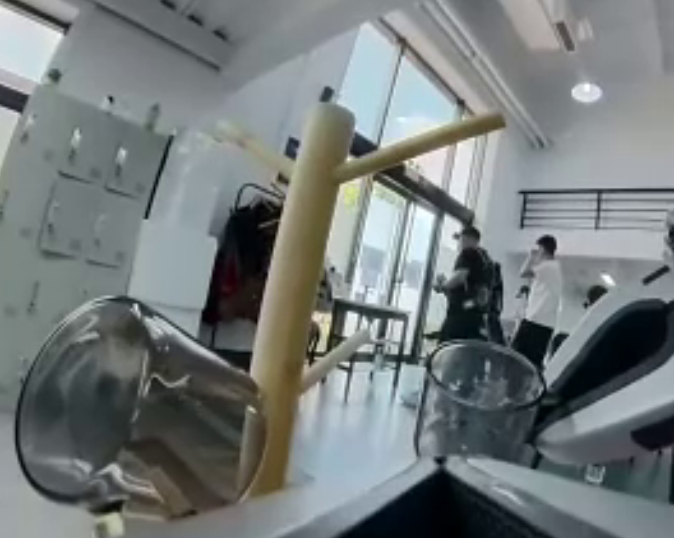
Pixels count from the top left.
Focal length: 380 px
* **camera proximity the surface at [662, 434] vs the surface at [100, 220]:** surface at [662, 434]
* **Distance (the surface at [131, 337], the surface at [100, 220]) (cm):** 268
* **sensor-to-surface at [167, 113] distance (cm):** 295
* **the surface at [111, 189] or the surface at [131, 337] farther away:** surface at [111, 189]
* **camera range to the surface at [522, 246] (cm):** 656
